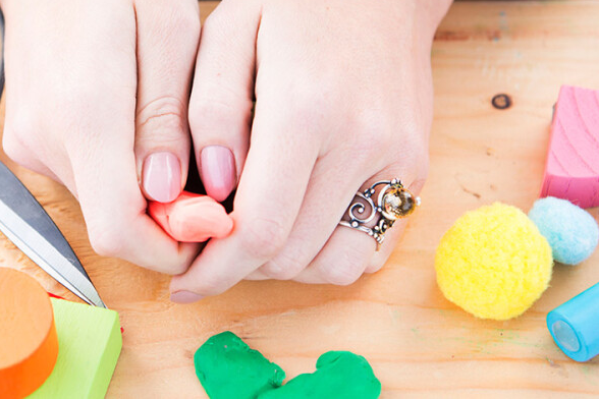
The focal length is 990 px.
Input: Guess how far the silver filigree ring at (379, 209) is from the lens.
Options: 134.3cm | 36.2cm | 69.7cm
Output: 36.2cm
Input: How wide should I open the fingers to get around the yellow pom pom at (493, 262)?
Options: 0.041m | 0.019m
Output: 0.041m
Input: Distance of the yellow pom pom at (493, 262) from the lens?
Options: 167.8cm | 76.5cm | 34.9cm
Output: 34.9cm
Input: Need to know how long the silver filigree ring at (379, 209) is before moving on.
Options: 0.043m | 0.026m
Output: 0.026m
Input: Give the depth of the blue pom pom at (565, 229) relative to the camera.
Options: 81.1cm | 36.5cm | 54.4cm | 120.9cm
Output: 36.5cm
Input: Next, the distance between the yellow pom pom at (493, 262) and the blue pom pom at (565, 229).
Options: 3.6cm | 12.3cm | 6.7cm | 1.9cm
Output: 3.6cm
